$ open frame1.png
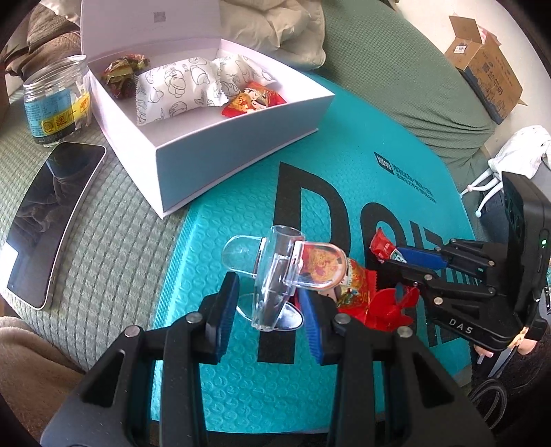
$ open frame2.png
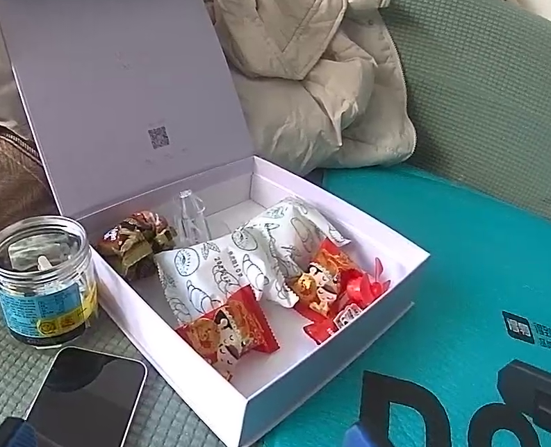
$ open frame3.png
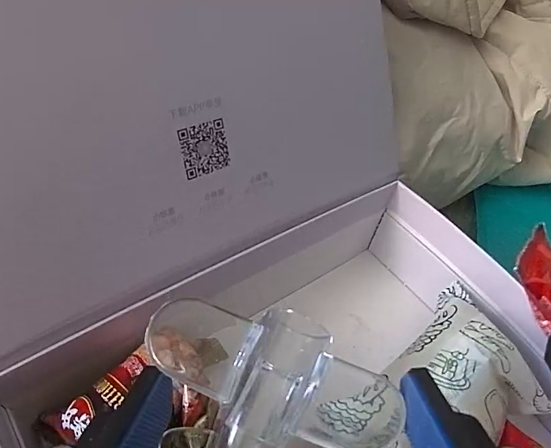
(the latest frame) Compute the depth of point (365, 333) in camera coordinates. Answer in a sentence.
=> Point (365, 333) sits about 20.7cm away.
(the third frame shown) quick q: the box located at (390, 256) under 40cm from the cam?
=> yes
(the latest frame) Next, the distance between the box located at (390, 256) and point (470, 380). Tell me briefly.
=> Best guess: 10.0cm.
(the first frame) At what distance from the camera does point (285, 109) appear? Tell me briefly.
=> Maybe 16.4cm.
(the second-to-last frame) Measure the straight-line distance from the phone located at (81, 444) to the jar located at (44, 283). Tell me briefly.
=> About 11.1cm, straight-line.
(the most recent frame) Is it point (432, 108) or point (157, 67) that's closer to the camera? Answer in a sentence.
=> It looks like point (157, 67) is nearer.
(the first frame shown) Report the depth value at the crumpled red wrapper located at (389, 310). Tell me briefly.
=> Around 13.4cm.
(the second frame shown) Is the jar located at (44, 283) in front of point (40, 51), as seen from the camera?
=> yes
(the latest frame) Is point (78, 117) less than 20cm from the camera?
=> yes
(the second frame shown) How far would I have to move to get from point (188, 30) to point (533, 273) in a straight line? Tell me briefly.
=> Around 52.1cm.
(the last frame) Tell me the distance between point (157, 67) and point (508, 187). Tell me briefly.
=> roughly 36.3cm
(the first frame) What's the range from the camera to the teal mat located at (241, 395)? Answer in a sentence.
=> That's 9.9cm.
